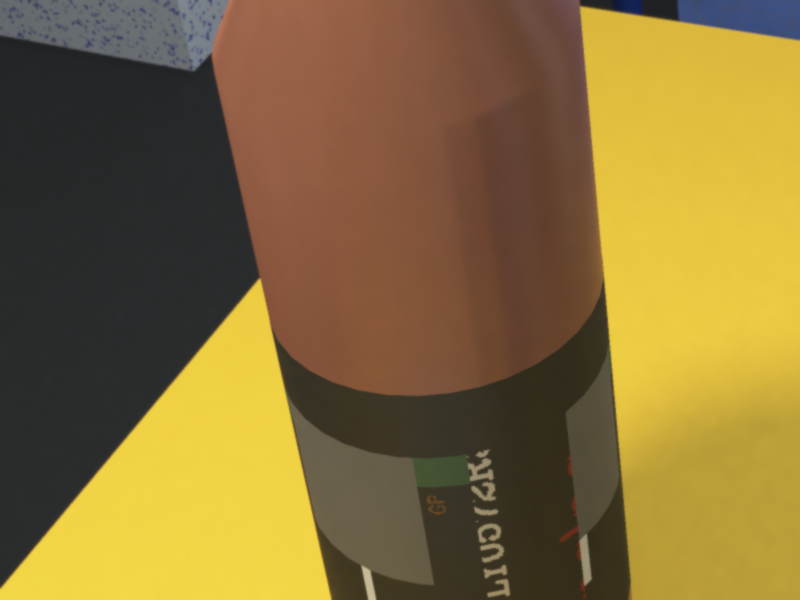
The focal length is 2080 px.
**Could you figure out which of the spot at <601, 125> and the spot at <570, 378> is farther away? Reply in plain English.**
Looks like the spot at <601, 125>.

**Could you figure out which of the spot at <311, 556> and the spot at <435, 496> is farther away? Reply in plain English.**
Looks like the spot at <311, 556>.

**Please tell me the depth of the spot at <511, 119> as seen from the camera. Reply in plain English.**
That's 465 mm.

**Depth reading at the spot at <445, 518>? Reply in plain English.**
Depth: 533 mm.

**Say whether the spot at <510, 386> is located less than 650 mm from the camera that shot this.**
Yes.

